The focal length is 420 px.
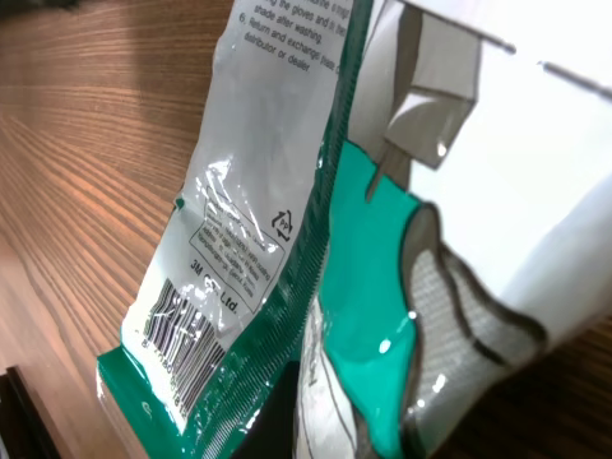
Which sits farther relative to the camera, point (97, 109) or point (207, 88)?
point (97, 109)

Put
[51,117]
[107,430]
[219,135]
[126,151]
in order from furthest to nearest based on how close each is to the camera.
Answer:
[51,117] > [107,430] > [126,151] > [219,135]

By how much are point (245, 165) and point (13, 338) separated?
1.246ft

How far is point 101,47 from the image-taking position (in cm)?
19.9

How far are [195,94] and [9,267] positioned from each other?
0.331 m

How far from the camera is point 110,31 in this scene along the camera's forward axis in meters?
0.190

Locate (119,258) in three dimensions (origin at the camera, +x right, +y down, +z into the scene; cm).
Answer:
(-9.1, 1.4, 20.5)

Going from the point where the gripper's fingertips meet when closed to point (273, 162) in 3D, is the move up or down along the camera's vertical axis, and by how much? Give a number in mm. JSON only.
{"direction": "up", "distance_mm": 55}

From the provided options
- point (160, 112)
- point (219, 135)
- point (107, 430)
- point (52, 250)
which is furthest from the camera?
point (52, 250)

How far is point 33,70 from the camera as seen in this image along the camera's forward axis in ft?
0.913

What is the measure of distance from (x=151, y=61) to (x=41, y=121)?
0.157 m

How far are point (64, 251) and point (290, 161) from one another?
208 millimetres

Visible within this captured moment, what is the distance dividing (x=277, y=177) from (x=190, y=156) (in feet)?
0.150

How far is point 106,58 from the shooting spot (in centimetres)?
19.6

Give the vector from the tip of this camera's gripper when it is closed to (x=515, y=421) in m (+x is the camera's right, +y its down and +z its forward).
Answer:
(0.038, 0.003, -0.015)

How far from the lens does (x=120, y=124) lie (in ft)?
0.628

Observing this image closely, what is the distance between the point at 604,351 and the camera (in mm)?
68

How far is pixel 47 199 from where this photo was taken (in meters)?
0.279

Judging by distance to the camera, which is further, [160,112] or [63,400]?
[63,400]

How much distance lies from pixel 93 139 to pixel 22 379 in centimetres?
28.5

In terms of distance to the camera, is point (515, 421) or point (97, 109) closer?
point (515, 421)

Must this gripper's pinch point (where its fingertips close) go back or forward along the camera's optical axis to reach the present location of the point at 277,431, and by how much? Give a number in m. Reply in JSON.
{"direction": "back", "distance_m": 0.032}

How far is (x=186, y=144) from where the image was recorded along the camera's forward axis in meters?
0.154

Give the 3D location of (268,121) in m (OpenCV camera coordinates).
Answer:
(-0.011, -0.032, 0.124)

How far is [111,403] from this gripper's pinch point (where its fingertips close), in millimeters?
181

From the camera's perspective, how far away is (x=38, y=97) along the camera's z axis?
0.274 m

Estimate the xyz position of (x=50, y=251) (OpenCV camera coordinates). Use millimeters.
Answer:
(-173, 15, 284)
